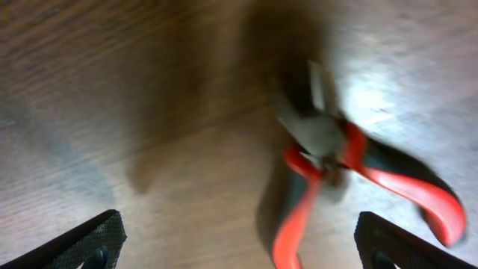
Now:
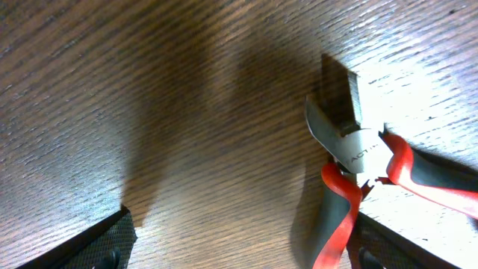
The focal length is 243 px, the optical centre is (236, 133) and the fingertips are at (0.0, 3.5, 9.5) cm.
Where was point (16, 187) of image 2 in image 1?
out of view
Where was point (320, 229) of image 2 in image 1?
[282, 208]
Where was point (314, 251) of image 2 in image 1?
[275, 227]
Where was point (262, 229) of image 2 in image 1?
[231, 208]
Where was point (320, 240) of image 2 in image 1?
[280, 217]
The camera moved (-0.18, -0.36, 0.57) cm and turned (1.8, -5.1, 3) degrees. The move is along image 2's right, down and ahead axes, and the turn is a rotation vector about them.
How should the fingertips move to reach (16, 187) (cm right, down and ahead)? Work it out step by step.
In image 1: out of view, so can't triangulate
Depth by eye ≈ 8.8 cm
Right of the camera = (x - centre x) × depth / focal length = (16 - 236) × 8.8 / 243 = -8.0 cm
Down from the camera = (y - centre y) × depth / focal length = (187 - 133) × 8.8 / 243 = 2.0 cm
Offset = (right, down, depth) - fingertips = (-8.0, 2.0, 8.8) - (0.0, 3.5, 9.5) = (-8.0, -1.5, -0.7) cm
Is that point where the fingertips would close? no
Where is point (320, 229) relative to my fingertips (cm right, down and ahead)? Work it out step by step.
In image 1: (282, 208)
Lens distortion: small, but the point shifts too little to triangulate reliably
Depth by eye ≈ 8.8 cm
Right of the camera = (x - centre x) × depth / focal length = (320 - 236) × 8.8 / 243 = 3.0 cm
Down from the camera = (y - centre y) × depth / focal length = (229 - 133) × 8.8 / 243 = 3.5 cm
Offset = (right, down, depth) - fingertips = (3.0, 3.5, 8.8) - (0.0, 3.5, 9.5) = (3.0, 0.0, -0.7) cm
Is that point where the fingertips would close? maybe
